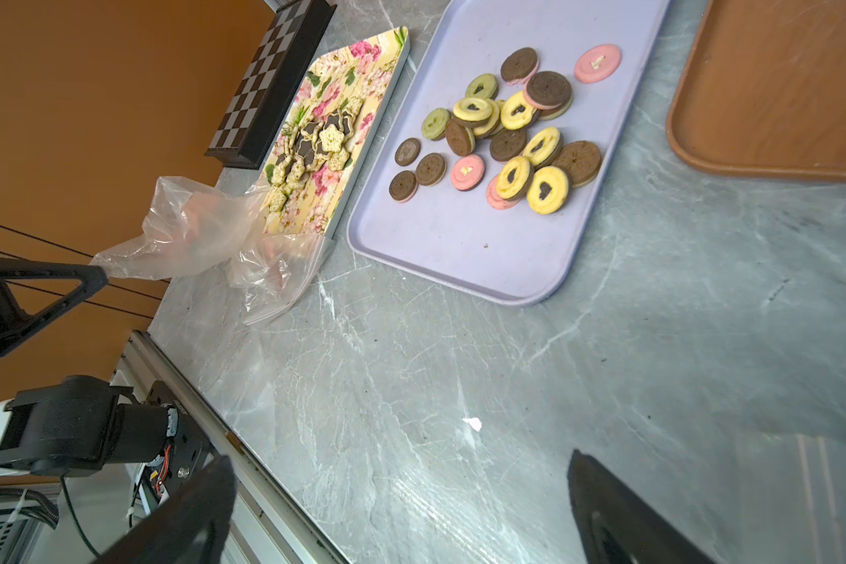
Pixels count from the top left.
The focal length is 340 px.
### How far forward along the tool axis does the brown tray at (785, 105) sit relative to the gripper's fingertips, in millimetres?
145 mm

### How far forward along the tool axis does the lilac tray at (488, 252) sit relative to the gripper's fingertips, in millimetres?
183 mm

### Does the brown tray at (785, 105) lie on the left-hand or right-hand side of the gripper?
Right

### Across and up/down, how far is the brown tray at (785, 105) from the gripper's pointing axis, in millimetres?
209 mm right and 85 mm up

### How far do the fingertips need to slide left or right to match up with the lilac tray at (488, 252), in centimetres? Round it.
7 cm right

